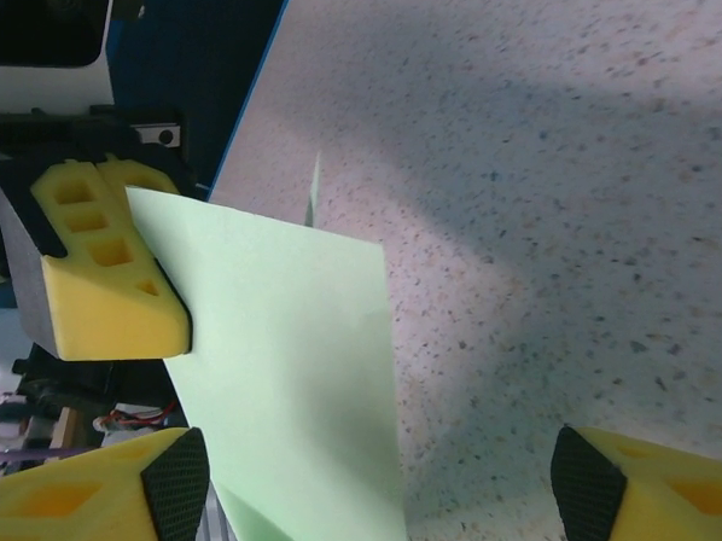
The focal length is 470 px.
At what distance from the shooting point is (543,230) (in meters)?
0.175

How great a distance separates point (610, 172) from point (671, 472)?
0.116 meters

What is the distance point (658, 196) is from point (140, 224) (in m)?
0.154

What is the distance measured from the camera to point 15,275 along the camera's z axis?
0.142 metres

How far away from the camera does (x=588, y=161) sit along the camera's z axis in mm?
166

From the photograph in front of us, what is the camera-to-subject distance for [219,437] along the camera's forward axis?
145mm

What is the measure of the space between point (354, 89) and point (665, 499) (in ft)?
1.124

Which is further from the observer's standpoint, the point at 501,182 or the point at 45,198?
the point at 501,182

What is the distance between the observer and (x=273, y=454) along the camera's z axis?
0.125 metres

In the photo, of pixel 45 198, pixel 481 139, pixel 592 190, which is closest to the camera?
pixel 45 198

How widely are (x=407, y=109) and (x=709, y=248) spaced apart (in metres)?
0.193

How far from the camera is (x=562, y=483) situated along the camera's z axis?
3.49 inches

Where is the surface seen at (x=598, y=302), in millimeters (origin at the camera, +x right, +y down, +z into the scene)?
(76, 10, 149)

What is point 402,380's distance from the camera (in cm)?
21.9

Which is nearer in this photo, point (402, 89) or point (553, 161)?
point (553, 161)

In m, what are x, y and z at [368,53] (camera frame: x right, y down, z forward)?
(0.006, -0.162, 0.354)

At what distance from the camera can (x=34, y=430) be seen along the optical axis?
78.54 inches

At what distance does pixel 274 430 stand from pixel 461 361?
0.096m

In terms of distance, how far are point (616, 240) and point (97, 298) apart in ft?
0.504

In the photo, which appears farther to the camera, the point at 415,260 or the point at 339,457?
the point at 415,260

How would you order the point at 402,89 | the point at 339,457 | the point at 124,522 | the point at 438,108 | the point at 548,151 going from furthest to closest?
the point at 402,89, the point at 438,108, the point at 548,151, the point at 339,457, the point at 124,522

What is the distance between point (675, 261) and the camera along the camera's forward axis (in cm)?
13.2

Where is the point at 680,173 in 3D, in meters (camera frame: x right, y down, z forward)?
(0.096, -0.029, 0.138)
